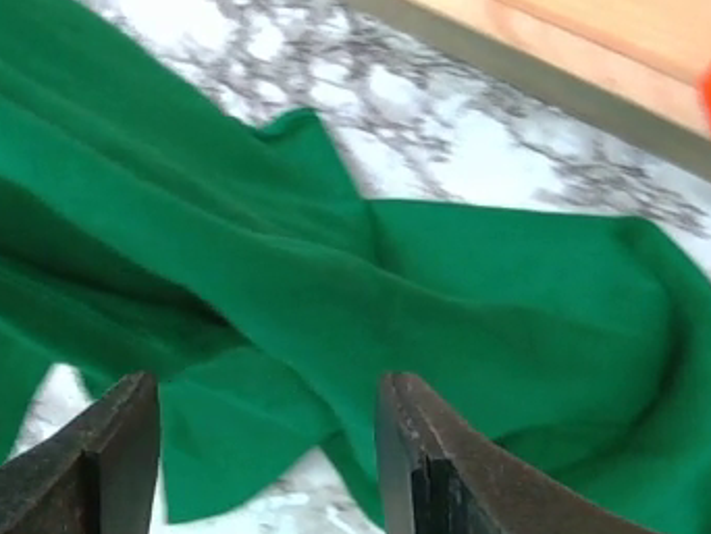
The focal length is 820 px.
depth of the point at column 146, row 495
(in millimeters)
130 millimeters
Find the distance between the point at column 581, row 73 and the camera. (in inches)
13.1 inches
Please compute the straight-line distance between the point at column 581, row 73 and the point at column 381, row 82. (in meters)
0.126 meters
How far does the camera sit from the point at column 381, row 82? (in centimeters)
43.2 centimeters
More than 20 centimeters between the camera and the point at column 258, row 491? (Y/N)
Y
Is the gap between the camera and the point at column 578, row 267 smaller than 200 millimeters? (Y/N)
N
